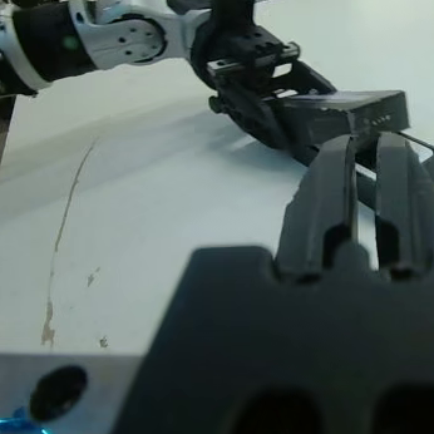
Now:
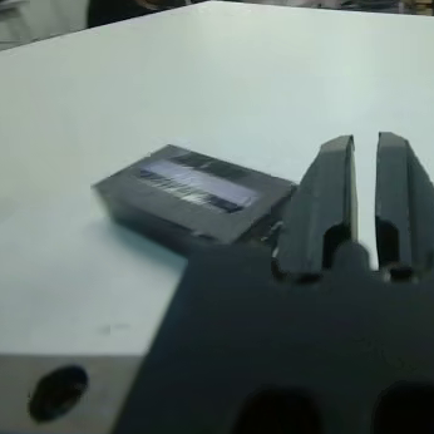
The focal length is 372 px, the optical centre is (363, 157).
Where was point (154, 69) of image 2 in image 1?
[319, 34]
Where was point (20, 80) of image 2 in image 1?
hidden
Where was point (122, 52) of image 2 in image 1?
[294, 19]
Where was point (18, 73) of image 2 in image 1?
hidden
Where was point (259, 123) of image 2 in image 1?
[406, 87]
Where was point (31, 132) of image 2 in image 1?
hidden
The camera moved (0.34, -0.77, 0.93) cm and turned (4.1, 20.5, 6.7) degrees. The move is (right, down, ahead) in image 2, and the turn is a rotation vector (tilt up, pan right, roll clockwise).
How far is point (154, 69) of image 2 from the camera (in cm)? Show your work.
Same point in image 1: (319, 34)
Lens distortion: small
With the camera's turn undone = (319, 34) rotated by (-4.1, -20.5, -6.7) degrees = (160, 65)
Disparity in x = 160 - 154 = 6 px, too small to triangulate
Depth ~ 51.8 cm
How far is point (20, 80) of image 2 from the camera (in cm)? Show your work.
Same point in image 1: hidden, so can't triangulate
Depth ~ 50.5 cm
